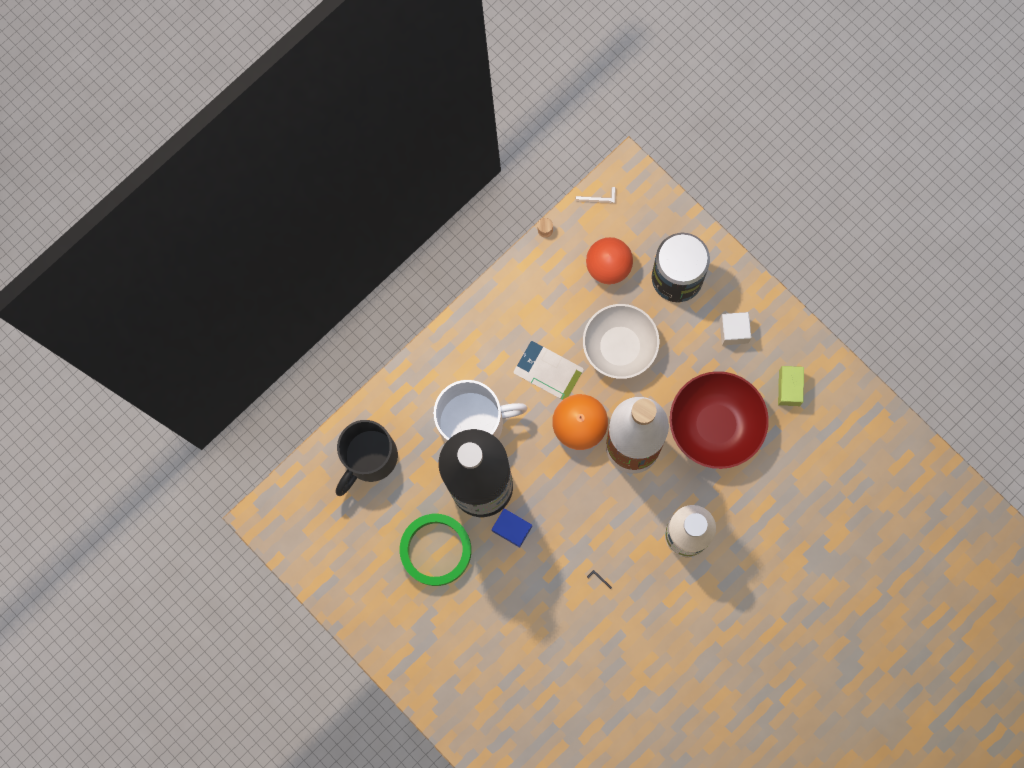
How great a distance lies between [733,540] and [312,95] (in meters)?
0.854

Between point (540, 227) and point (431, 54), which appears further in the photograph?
point (431, 54)

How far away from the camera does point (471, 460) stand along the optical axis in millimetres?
1932

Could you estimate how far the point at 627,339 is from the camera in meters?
2.268

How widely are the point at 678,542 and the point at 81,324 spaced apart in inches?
34.75

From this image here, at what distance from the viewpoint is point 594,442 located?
219.6 centimetres

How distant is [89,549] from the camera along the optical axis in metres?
3.134

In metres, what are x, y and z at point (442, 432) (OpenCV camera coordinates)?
(-0.094, 0.066, 2.167)

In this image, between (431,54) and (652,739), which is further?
(431,54)

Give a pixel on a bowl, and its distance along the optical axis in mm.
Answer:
[719,420], 2243 mm

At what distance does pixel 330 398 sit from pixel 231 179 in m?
0.987

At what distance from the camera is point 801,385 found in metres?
2.218

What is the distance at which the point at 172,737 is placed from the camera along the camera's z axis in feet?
10.045

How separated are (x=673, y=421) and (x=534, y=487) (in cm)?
21.5

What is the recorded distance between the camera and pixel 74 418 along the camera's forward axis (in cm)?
318.3

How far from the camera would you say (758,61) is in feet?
10.765

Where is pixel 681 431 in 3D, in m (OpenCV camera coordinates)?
(0.237, 0.066, 2.228)

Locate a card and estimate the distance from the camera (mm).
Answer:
(548, 370), 2266 mm
